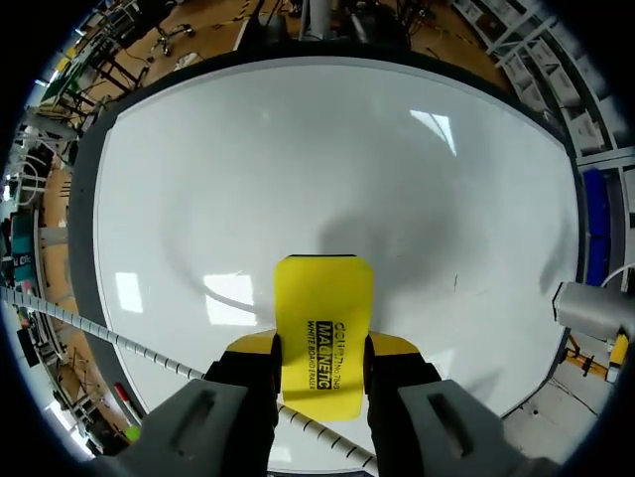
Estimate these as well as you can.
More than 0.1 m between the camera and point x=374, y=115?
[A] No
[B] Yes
B
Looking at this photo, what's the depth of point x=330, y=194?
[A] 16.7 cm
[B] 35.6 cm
A
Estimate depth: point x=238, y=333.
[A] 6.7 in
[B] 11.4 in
A
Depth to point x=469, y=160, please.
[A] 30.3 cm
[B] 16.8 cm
B
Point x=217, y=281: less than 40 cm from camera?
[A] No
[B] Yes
B
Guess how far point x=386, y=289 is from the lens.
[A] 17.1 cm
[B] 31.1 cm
A
